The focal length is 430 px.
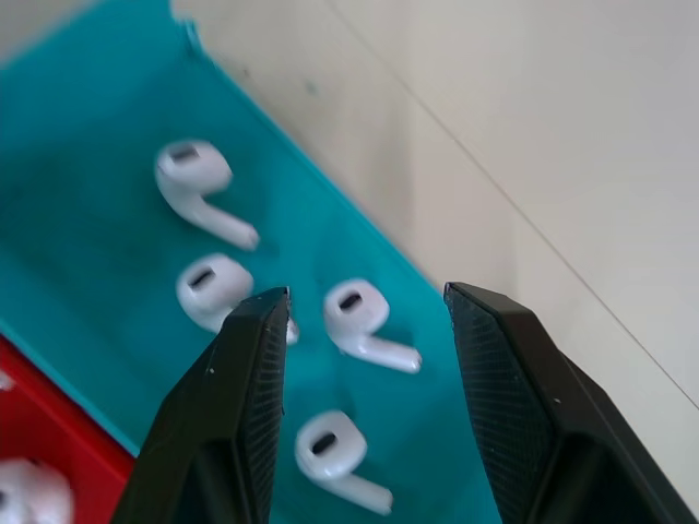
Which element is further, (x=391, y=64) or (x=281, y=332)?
(x=391, y=64)

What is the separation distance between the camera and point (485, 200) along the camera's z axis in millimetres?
184

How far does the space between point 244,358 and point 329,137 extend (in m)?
0.123

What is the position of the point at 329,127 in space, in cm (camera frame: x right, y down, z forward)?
(-0.5, -5.4, 17.3)

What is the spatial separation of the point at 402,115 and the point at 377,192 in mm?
37

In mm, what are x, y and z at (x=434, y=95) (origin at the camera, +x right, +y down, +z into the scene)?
(40, -72, 186)

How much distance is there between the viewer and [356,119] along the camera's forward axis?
17.6cm

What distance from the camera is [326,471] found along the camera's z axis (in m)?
0.140

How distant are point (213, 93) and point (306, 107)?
1.41 inches

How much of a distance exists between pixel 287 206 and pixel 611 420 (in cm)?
13.1

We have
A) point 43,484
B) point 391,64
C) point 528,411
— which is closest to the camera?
point 528,411

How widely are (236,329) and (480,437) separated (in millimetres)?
49

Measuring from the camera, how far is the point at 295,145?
0.556 ft

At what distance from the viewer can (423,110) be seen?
0.184m

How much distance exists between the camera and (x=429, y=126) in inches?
7.23

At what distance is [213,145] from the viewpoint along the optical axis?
164 millimetres

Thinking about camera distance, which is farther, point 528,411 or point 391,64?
point 391,64

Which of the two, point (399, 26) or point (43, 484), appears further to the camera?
point (399, 26)

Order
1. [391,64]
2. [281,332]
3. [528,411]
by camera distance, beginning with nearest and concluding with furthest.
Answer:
[528,411] → [281,332] → [391,64]

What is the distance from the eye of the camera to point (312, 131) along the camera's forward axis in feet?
0.561

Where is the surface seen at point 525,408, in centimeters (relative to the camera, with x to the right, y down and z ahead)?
(2.7, 2.2, 6.3)

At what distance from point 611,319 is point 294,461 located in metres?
0.146

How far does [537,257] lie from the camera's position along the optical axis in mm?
184
